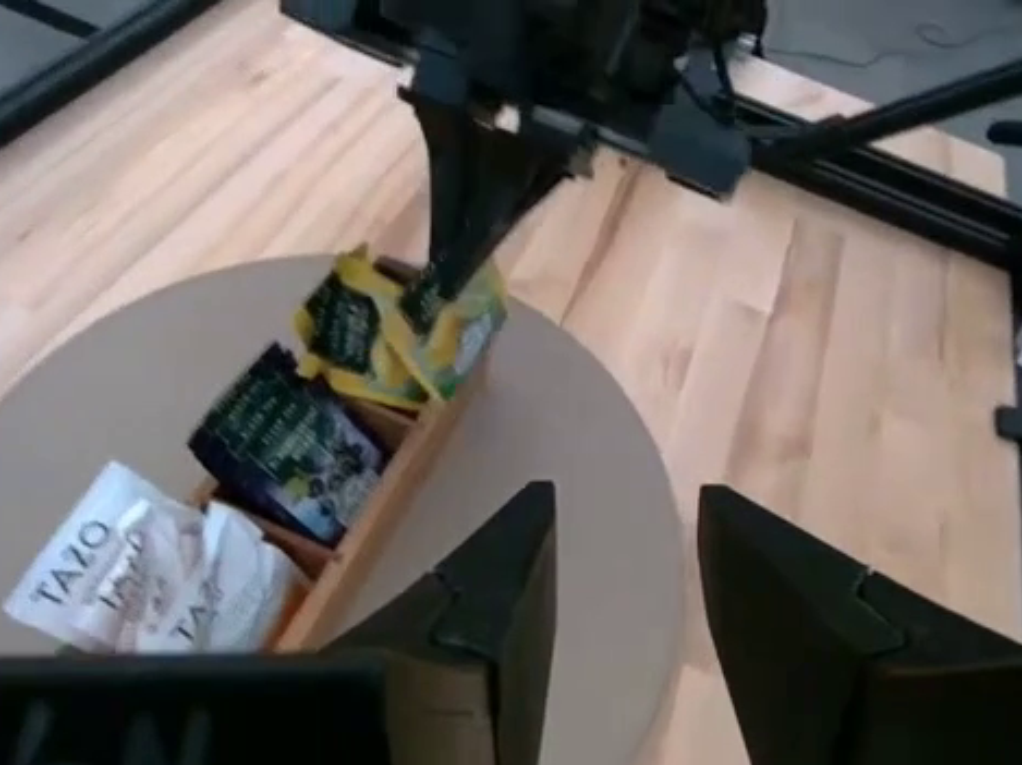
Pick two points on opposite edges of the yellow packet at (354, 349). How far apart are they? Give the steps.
Physical span: about 7.2 cm
Endpoints: (335, 259), (366, 400)
Span in the image = sqrt((366 - 335)^2 + (400 - 259)^2) = 144 px
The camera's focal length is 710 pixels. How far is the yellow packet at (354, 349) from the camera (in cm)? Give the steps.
Depth = focal length * physical span / span in the image = 710 * 7.2 / 144 = 35.5 cm
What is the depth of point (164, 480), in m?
0.368
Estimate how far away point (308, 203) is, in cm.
49.7
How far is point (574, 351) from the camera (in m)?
0.467
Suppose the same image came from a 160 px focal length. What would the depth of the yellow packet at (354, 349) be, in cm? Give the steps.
Depth = focal length * physical span / span in the image = 160 * 7.2 / 144 = 8.0 cm
